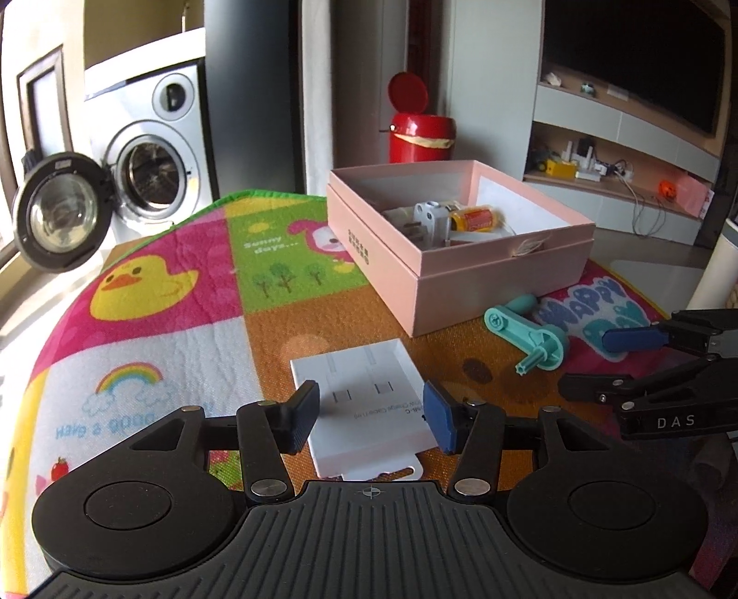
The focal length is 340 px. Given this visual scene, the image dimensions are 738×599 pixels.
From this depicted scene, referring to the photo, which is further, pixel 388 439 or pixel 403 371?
pixel 403 371

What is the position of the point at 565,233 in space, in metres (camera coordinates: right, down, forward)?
(0.165, -0.059, 0.253)

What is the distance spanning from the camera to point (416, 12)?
1259 millimetres

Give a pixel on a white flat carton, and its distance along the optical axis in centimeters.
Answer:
(369,400), 17.4 centimeters

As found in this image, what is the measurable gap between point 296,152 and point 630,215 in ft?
6.481

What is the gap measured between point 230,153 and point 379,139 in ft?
1.987

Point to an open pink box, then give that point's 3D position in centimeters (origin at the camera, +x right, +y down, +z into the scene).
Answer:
(460, 272), at (6.1, -2.1, 22.5)

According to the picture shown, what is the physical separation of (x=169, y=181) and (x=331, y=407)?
1.496 meters

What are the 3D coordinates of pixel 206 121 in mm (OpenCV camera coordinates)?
(-591, -660, 1020)

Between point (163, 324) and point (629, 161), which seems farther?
point (629, 161)

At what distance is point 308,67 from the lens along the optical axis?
938 millimetres

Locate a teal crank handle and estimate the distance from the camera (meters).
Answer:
(531,339), 0.226 meters

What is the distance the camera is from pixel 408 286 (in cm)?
22.7

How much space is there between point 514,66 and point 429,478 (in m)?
1.745

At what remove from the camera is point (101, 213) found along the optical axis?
3.633 ft

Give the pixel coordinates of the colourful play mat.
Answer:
[161,335]

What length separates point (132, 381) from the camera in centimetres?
19.6

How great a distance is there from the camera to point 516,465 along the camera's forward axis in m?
0.162

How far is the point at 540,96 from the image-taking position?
4.330ft

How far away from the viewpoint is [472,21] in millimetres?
1124

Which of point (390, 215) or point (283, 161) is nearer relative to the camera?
point (390, 215)
